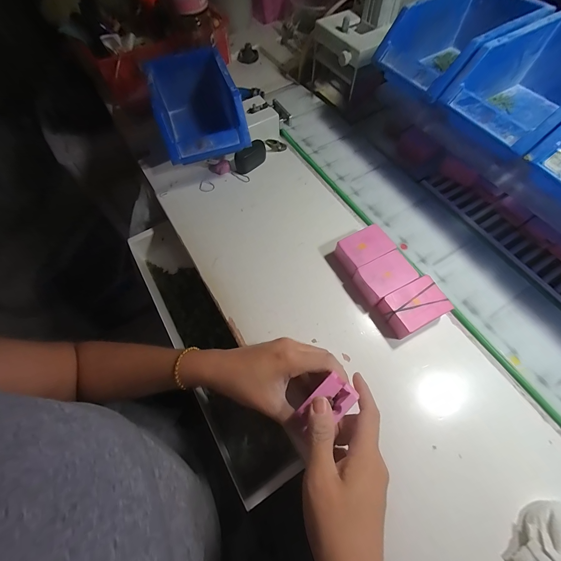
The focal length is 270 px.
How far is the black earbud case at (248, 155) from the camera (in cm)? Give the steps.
Edges: (235, 168), (265, 147)
True size ≈ 6.3 cm
Apparent size = √((265 - 235)² + (168 - 147)²) = 37 px
Distance from the camera = focal length · true size / apparent size = 270 · 6.3 / 37 = 46.0 cm
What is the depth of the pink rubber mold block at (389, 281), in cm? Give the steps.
Edges: (359, 292), (407, 261)
True size ≈ 7.8 cm
Apparent size = √((407 - 359)² + (292 - 261)²) = 57 px
Distance from the camera = focal length · true size / apparent size = 270 · 7.8 / 57 = 36.9 cm
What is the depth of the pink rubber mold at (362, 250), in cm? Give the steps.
Edges: (340, 262), (385, 233)
True size ≈ 7.7 cm
Apparent size = √((385 - 340)² + (262 - 233)²) = 54 px
Distance from the camera = focal length · true size / apparent size = 270 · 7.7 / 54 = 38.5 cm
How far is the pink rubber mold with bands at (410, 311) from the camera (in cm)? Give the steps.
Edges: (386, 323), (441, 290)
True size ≈ 8.2 cm
Apparent size = √((441 - 386)² + (323 - 290)²) = 64 px
Distance from the camera = focal length · true size / apparent size = 270 · 8.2 / 64 = 34.6 cm
